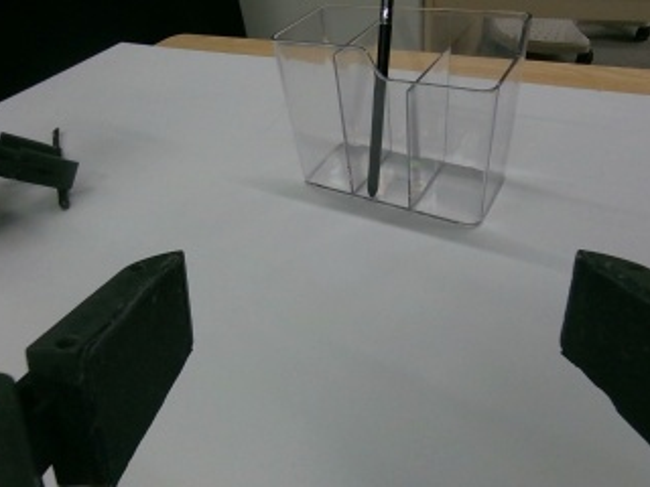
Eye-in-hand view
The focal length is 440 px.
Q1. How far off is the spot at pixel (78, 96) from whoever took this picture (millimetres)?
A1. 504 mm

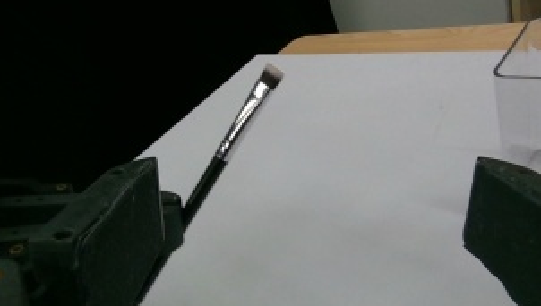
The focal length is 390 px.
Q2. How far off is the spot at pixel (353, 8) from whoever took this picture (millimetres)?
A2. 1675 mm

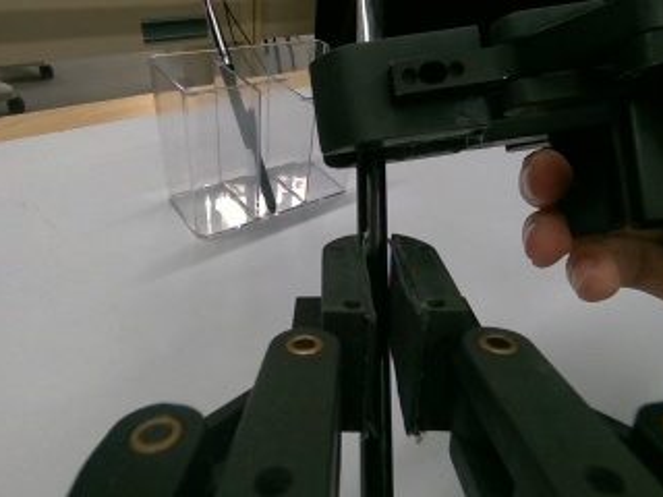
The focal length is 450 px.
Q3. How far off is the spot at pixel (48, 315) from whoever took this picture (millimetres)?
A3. 240 mm

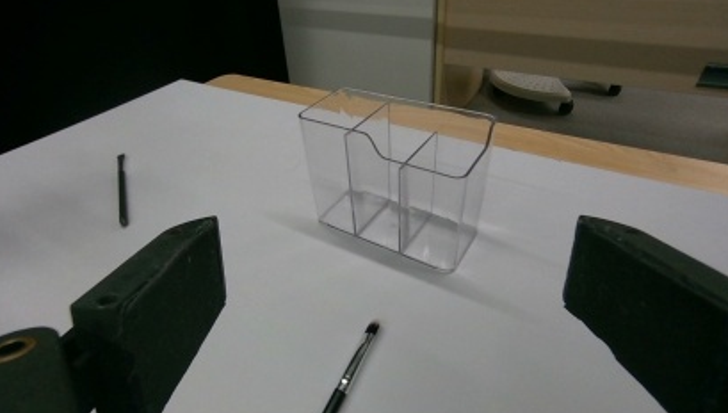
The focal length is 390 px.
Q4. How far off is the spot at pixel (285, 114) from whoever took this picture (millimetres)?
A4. 519 mm

